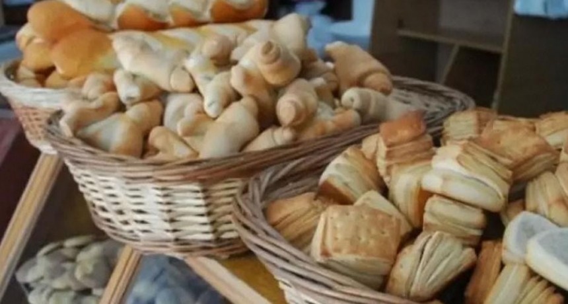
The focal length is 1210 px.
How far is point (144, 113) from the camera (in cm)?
135.8
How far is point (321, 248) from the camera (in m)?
1.008
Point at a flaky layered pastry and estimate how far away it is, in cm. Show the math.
Pixel: (428, 266)
Opposite edges: (386, 291), (463, 246)
Apparent size = sqrt((463 - 386)^2 + (291 - 246)^2) = 89 px
Actual size: about 7.3 cm
Distance from the camera = focal length * actual size / apparent size = 1210 * 7.3 / 89 = 99.2 cm
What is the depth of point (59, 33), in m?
1.572
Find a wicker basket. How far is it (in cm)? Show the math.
Pixel: (203, 184)
Opposite edges: (90, 210), (470, 104)
Apparent size = sqrt((470 - 90)^2 + (210 - 104)^2) = 395 px
Actual size: about 41.6 cm
Distance from the camera = focal length * actual size / apparent size = 1210 * 41.6 / 395 = 127.4 cm
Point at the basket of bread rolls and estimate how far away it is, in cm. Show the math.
Pixel: (216, 123)
Opposite edges: (67, 162), (467, 96)
Apparent size = sqrt((467 - 67)^2 + (162 - 96)^2) = 405 px
Actual size: about 44.4 cm
Distance from the camera = focal length * actual size / apparent size = 1210 * 44.4 / 405 = 132.7 cm
